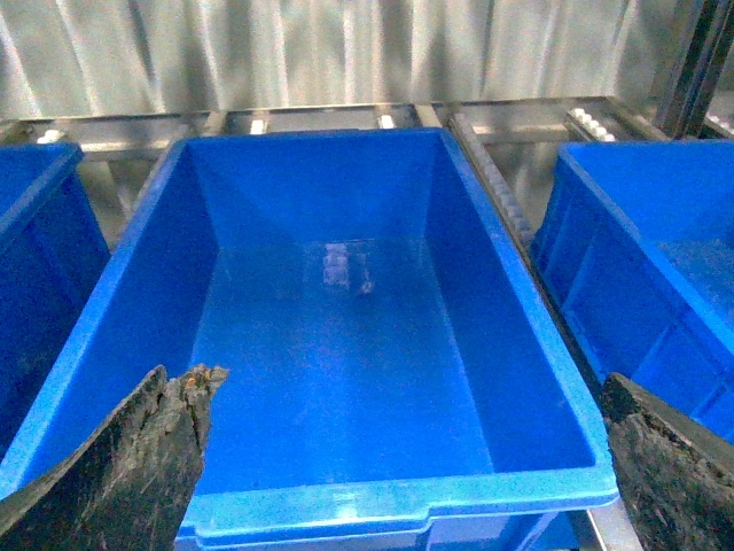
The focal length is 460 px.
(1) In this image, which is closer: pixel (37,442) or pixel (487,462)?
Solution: pixel (37,442)
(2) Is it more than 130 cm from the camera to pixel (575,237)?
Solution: no
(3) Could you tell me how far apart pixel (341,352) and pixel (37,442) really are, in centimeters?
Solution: approximately 33.0 cm
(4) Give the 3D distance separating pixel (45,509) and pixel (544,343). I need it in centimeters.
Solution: approximately 32.9 cm
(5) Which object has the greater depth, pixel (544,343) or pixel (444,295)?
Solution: pixel (444,295)
